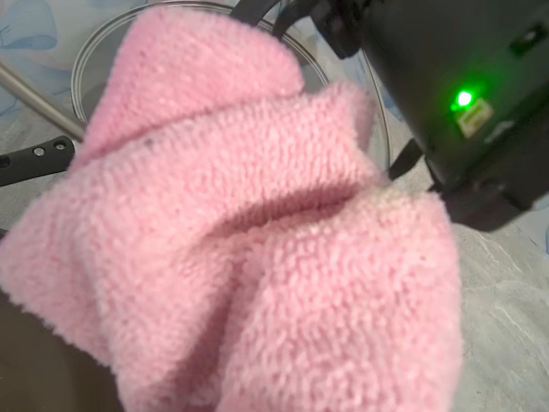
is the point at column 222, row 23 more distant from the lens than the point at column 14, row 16 no
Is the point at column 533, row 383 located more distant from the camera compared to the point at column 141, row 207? yes
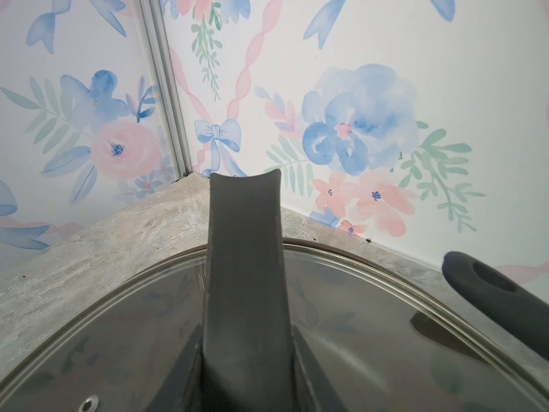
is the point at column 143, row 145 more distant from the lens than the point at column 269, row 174 yes
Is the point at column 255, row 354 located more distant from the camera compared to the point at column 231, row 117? no
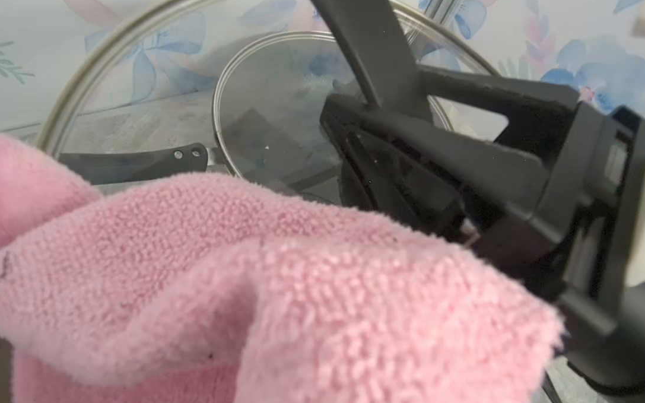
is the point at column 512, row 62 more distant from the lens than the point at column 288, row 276 yes
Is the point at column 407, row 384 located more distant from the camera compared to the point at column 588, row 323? no
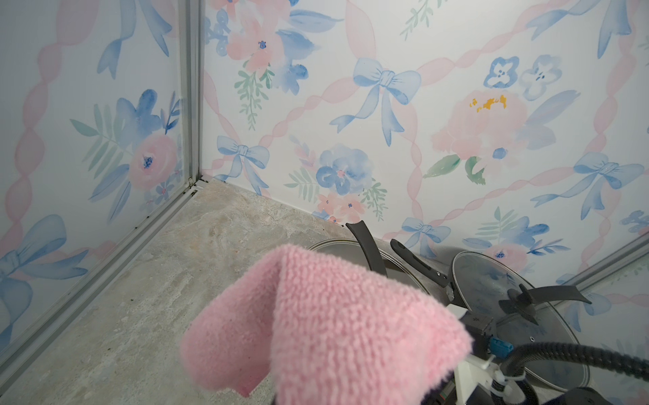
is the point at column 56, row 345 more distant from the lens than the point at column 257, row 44 no
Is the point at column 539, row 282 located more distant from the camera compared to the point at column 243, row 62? yes
